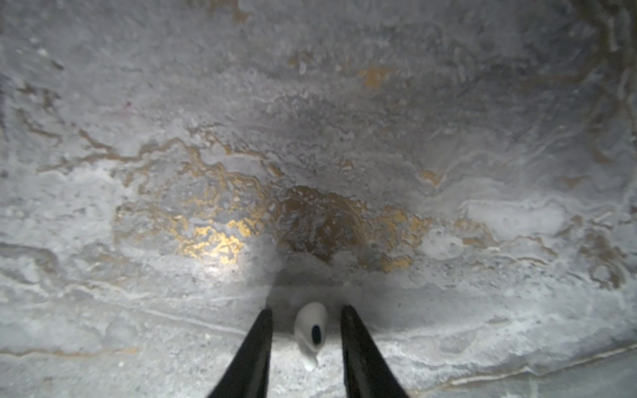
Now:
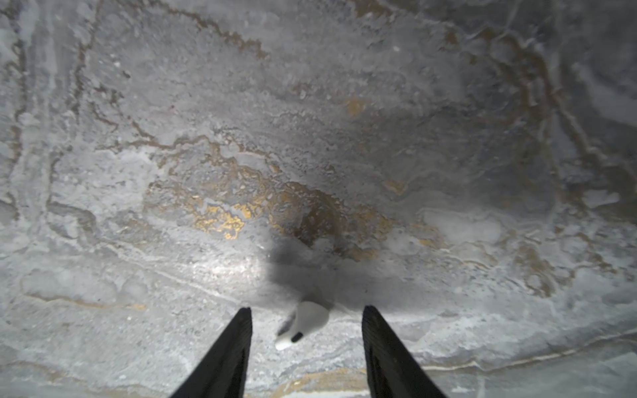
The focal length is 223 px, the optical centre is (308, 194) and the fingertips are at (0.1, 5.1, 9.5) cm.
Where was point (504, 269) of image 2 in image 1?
[565, 263]
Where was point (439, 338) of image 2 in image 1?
[486, 346]
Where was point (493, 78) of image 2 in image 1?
[561, 17]
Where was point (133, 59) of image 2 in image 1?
[63, 42]
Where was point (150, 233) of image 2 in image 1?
[128, 267]
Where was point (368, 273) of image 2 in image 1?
[401, 284]
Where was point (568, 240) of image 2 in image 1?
out of view
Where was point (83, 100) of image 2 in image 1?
[8, 108]
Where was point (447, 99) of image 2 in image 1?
[498, 55]
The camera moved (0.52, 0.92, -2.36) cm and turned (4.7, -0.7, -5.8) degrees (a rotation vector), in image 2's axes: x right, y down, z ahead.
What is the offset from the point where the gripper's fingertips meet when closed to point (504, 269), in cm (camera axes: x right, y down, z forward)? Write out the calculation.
Match in image 1: (565, 263)
Lens distortion: small
Without the rotation = (565, 263) rotated by (-4.7, 0.7, 5.8) degrees = (571, 312)
Parallax in x = 571 - 504 = 67 px
Pixels from centre = 571 - 308 = 263 px
Depth = (focal length * move right - pixels from centre * move ahead) / parallax = (223 * 0.52 - 263 * (-2.36)) / 67 = (115.96 - (-620.68)) / 67 = 736.64 / 67 = 11.0 cm
Right of the camera ≈ 9.7 cm
Down from the camera ≈ 3.5 cm
Offset = (right, down, depth) - fingertips = (9.7, 3.5, 11.0) - (0.1, 5.1, 9.5) = (9.6, -1.6, 1.5) cm
If I closed now, would that point be between the fingertips? no
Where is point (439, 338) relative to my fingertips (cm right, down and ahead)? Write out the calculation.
Match in image 1: (486, 346)
Lens distortion: small
Without the rotation = (486, 346) rotated by (-4.7, 0.7, 5.8) degrees = (484, 395)
Parallax in y = 395 - 338 = 57 px
Pixels from centre = 395 - 194 = 201 px
Depth = (focal length * move down - pixels from centre * move ahead) / parallax = (223 * 0.92 - 201 * (-2.36)) / 57 = (205.16 - (-474.36)) / 57 = 679.52 / 57 = 11.9 cm
Right of the camera ≈ 7.0 cm
Down from the camera ≈ 7.2 cm
Offset = (right, down, depth) - fingertips = (7.0, 7.2, 11.9) - (0.1, 5.1, 9.5) = (6.9, 2.1, 2.4) cm
If I closed now, would that point be between the fingertips? no
